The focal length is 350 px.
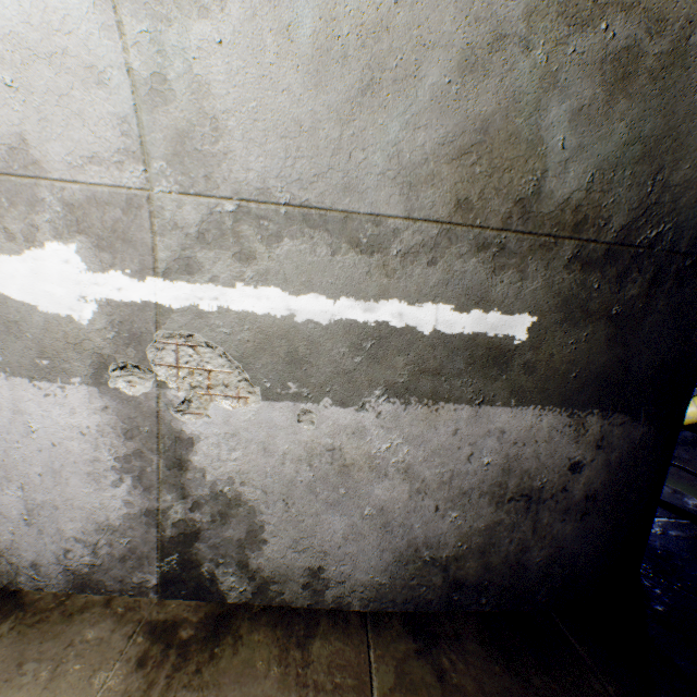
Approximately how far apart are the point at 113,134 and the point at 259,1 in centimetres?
79

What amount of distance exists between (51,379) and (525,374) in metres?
2.50

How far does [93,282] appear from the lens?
170 centimetres

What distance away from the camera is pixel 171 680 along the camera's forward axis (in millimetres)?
1645

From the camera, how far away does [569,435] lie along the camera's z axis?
201cm

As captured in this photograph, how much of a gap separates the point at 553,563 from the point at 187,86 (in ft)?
10.3

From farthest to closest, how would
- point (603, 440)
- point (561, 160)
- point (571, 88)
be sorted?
point (603, 440)
point (561, 160)
point (571, 88)

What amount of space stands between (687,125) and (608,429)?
5.02 feet

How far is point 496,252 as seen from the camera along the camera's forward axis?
1.70 metres

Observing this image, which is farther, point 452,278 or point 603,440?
point 603,440

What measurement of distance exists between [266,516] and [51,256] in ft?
5.63

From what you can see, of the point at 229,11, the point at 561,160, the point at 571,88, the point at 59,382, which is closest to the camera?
the point at 229,11

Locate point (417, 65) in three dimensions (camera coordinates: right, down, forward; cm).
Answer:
(26, -108, 133)

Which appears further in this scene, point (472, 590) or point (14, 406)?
point (472, 590)

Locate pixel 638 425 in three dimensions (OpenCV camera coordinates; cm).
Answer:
(173, 46, 208)

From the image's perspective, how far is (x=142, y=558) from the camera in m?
2.01

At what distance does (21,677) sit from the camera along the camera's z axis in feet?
5.23

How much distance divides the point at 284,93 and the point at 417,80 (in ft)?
1.72

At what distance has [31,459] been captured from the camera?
1884 millimetres

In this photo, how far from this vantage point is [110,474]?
6.27ft

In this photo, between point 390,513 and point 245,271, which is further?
point 390,513

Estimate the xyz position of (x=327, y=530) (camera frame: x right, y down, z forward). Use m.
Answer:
(-0.12, 1.05, 2.01)

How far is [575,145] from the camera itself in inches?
59.3
